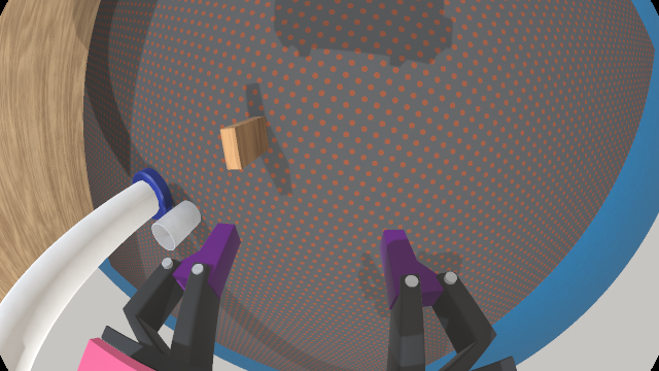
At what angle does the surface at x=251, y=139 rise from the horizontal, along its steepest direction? ~90°
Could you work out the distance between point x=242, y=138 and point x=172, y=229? ~7 inches
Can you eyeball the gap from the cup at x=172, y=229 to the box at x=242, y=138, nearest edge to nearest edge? ~6 inches
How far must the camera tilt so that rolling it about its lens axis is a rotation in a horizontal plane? ~26°
